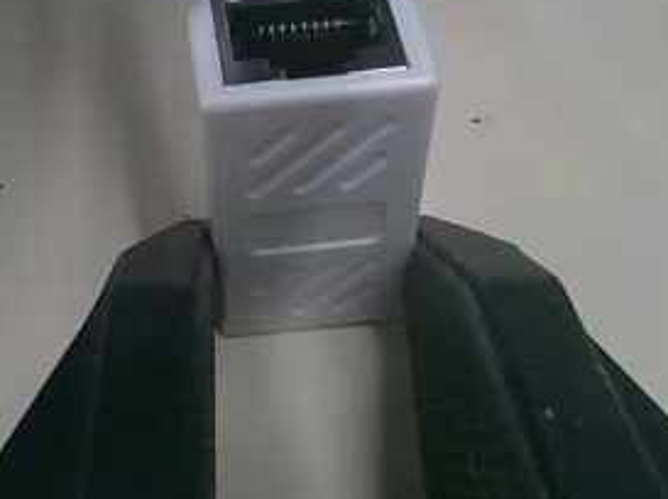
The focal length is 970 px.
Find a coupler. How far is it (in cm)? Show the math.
Location: (314, 138)
Edges: (208, 160), (430, 136)
Apparent size = sqrt((430 - 208)^2 + (160 - 136)^2) = 223 px
Actual size: about 1.9 cm
Distance = focal length * actual size / apparent size = 970 * 1.9 / 223 = 8.3 cm
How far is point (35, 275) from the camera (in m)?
0.109
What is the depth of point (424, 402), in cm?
8.8
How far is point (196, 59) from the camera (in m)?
0.084
